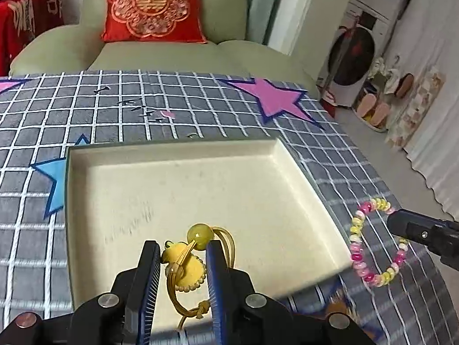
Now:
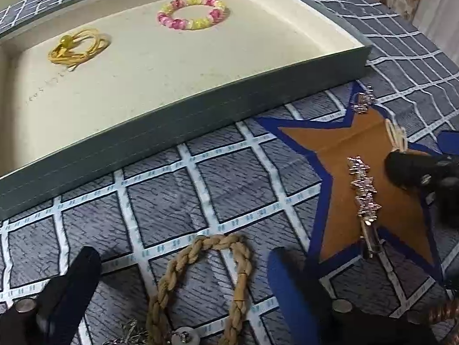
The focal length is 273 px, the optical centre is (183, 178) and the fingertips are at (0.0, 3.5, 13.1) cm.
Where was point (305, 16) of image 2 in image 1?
[321, 216]
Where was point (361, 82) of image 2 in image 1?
[341, 277]
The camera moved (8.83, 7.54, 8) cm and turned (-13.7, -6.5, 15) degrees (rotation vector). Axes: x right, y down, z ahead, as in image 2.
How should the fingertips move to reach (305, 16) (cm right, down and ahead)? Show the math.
In image 1: (321, 216)
Lens distortion: too large to triangulate
Depth by eye ≈ 20.3 cm
Right of the camera ≈ 11.4 cm
Down from the camera ≈ -15.1 cm
Offset = (right, down, depth) − fingertips = (11.4, -15.1, 20.3) − (0.0, 3.5, 13.1) = (11.4, -18.6, 7.2) cm
Would closing now pinch that exact spot? no
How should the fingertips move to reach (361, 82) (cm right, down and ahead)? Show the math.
In image 1: (341, 277)
Lens distortion: too large to triangulate
Depth by eye ≈ 18.0 cm
Right of the camera ≈ 14.7 cm
Down from the camera ≈ -7.9 cm
Offset = (right, down, depth) − fingertips = (14.7, -7.9, 18.0) − (0.0, 3.5, 13.1) = (14.7, -11.4, 4.9) cm
Would closing now pinch that exact spot? no
